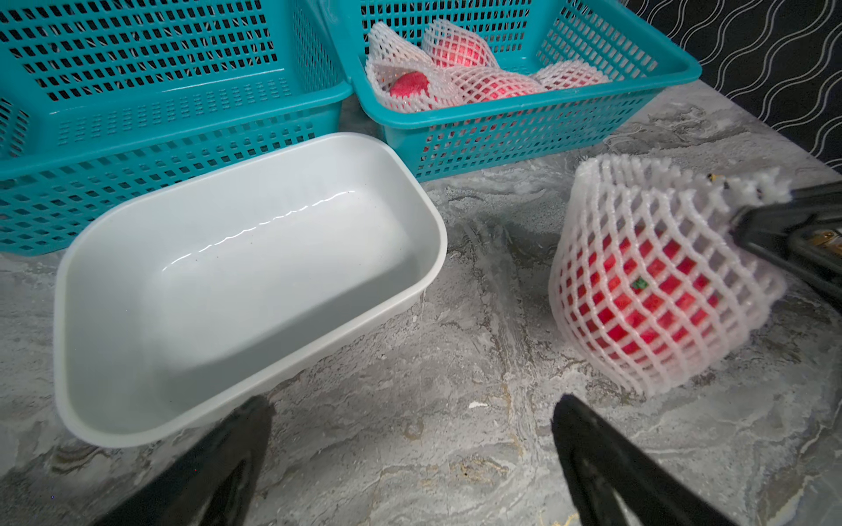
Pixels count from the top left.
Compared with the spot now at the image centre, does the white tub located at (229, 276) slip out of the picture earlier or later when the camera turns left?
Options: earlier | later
later
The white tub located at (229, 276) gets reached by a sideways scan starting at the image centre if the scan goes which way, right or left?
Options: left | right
left
